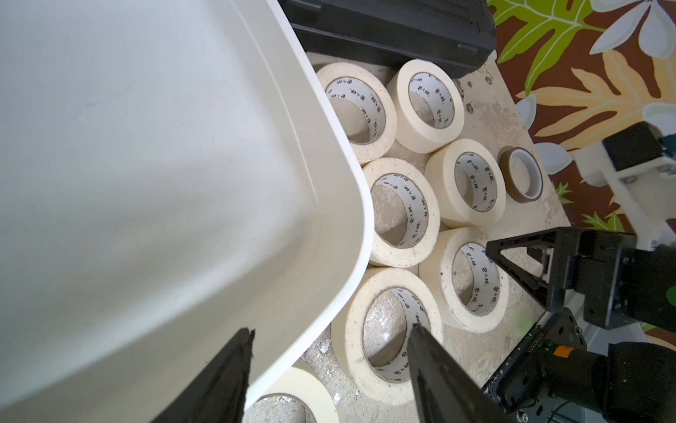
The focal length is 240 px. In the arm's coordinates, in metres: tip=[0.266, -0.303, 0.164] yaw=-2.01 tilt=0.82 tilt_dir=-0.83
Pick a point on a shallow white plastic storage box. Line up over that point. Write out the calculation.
Shallow white plastic storage box: pixel (351, 219)
Where the gripper would land: (292, 314)
Gap right in the picture ≈ 0.045 m
Gap up in the picture ≈ 0.067 m
Picture right, in the arm's axes = (cos(yaw), sin(yaw)) = (cos(-2.01), sin(-2.01)) = (-0.425, -0.905)
Picture up, in the arm's axes = (-sin(yaw), cos(yaw)) = (0.905, -0.425)
Move = gap right × picture right + gap up × picture up = 0.045 × (-0.425, -0.905) + 0.067 × (0.905, -0.425) = (0.042, -0.069) m
Goal = tip + move = (0.266, -0.303) + (0.042, -0.069) = (0.308, -0.372) m
Distance to move = √(0.042² + (-0.069)²) = 0.081 m
Lined up already (within 0.02 m)? 0.081 ≥ 0.02, so no
